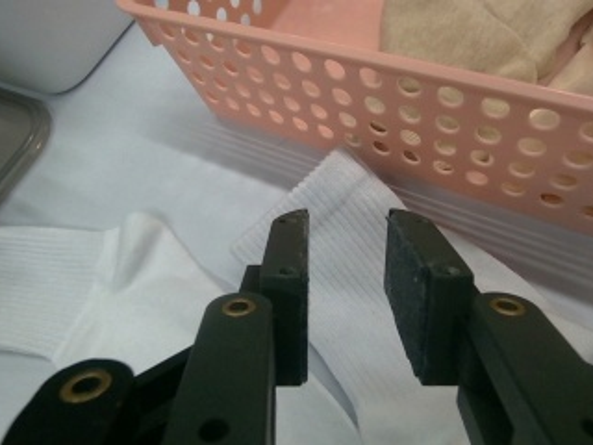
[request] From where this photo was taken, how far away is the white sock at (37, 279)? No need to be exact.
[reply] 233 millimeters.
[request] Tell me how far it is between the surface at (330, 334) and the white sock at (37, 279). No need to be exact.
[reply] 171 millimeters.
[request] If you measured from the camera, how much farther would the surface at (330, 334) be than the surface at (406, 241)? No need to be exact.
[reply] 90 millimeters.
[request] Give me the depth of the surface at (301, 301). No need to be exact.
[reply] 77 millimeters.
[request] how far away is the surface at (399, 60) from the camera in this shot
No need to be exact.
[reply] 131 millimeters.
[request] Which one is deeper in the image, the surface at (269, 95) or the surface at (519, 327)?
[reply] The surface at (269, 95).
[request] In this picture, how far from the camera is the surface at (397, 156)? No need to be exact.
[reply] 188 millimeters.
